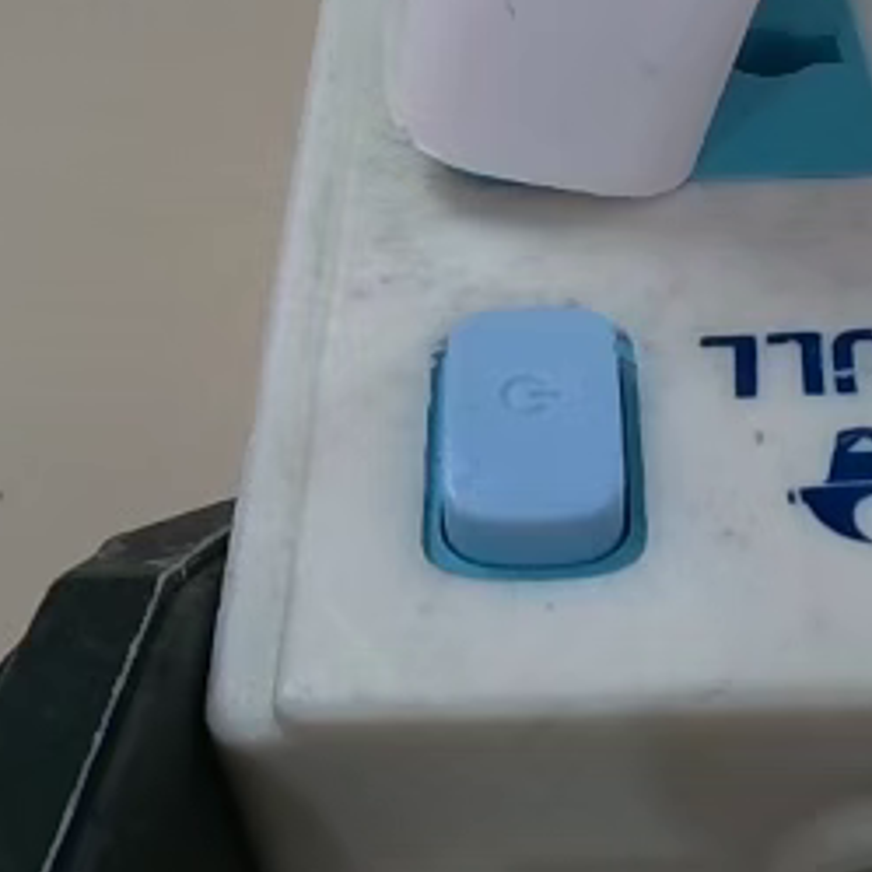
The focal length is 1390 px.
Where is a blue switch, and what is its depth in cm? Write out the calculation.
Position in the image: (534, 379)
Edge pixels: (432, 441), (628, 441)
Apparent size = 628 - 432 = 196 px
True size ≈ 1.1 cm
Depth = focal length × true size / apparent size = 1390 × 1.1 / 196 = 7.8 cm
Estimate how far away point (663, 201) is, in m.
0.10
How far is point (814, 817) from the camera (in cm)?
7.9
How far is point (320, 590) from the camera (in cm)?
7.6
